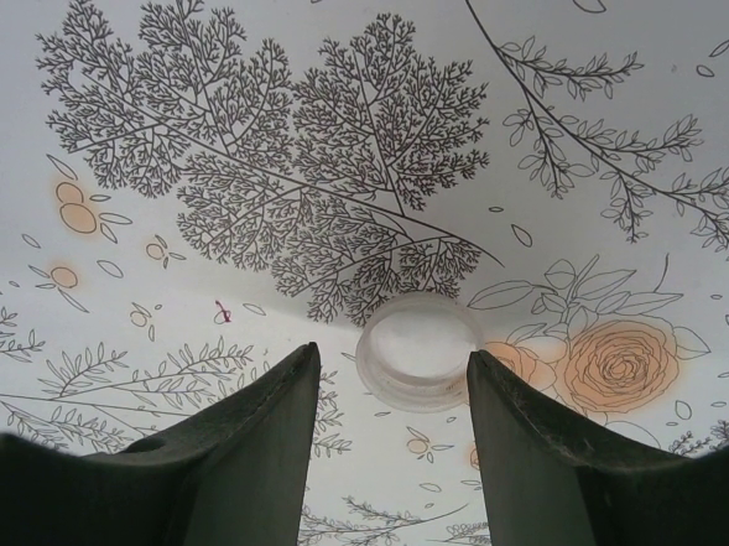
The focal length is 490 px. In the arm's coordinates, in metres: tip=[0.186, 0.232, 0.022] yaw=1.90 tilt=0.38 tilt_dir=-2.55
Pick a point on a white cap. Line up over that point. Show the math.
White cap: at (417, 351)
Going straight down, the gripper lands at: (397, 333)
Gap right in the image ≈ 0.006 m
Gap up in the image ≈ -0.006 m
Image right, in the arm's axes = (cos(yaw), sin(yaw)) = (cos(1.90), sin(1.90)) = (-0.323, 0.946)
Image up, in the arm's axes = (-sin(yaw), cos(yaw)) = (-0.946, -0.323)
Move = gap right × image right + gap up × image up = 0.006 × (-0.323, 0.946) + (-0.006) × (-0.946, -0.323) = (0.004, 0.008) m
Goal = tip + move = (0.186, 0.232) + (0.004, 0.008) = (0.190, 0.240) m
Distance to move = √(0.004² + 0.008²) = 0.009 m
Lined up to begin with (within 0.02 m)? 0.009 < 0.02, so yes
